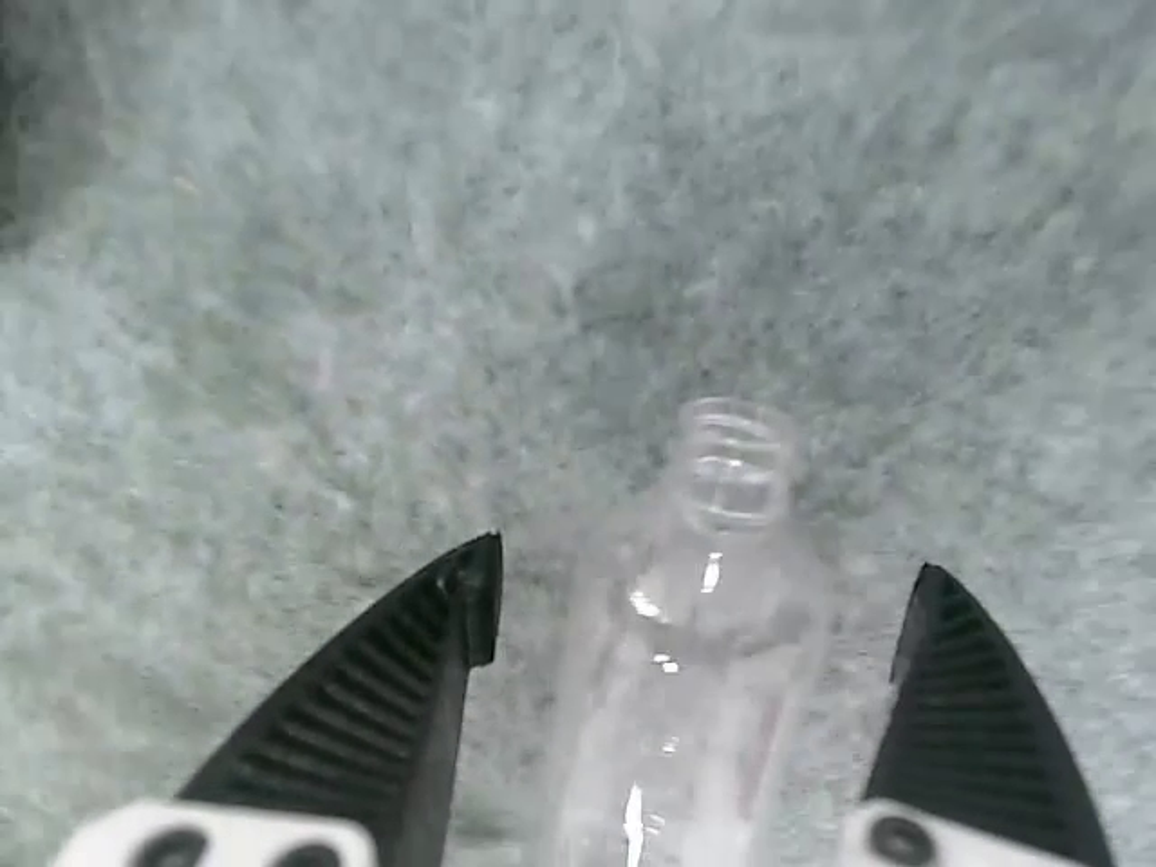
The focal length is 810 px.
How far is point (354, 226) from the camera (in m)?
0.13
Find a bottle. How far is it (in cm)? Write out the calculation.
Position in the image: (699, 605)
Opposite edges: (569, 622), (820, 662)
Span in the image = √((820 − 569)² + (662 − 622)²) = 254 px
Physical span ≈ 5.1 cm
Depth = focal length × physical span / span in the image = 810 × 5.1 / 254 = 16.3 cm
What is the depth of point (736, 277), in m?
0.13
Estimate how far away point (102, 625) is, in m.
0.16
